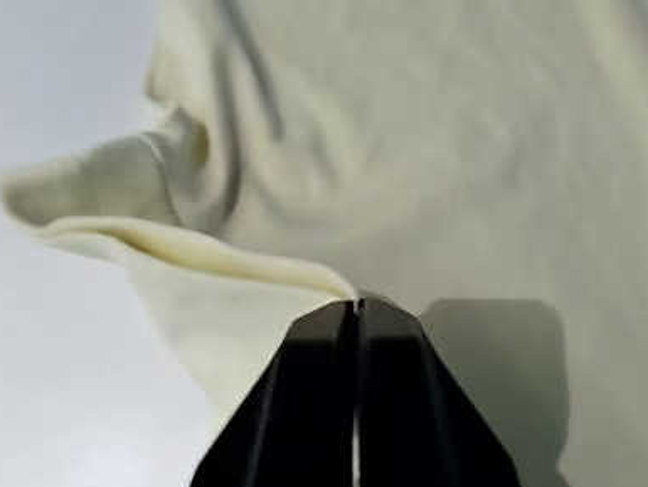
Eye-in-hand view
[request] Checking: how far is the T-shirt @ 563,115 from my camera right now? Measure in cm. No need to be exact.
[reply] It's roughly 21 cm from the lens.
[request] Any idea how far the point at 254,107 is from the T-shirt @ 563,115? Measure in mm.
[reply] Estimated: 127 mm.
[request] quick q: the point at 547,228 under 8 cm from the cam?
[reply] no
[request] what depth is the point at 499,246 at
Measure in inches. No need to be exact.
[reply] I'd estimate 7 in.
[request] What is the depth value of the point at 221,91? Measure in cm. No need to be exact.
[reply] Approximately 20 cm.
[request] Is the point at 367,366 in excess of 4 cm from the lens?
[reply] yes
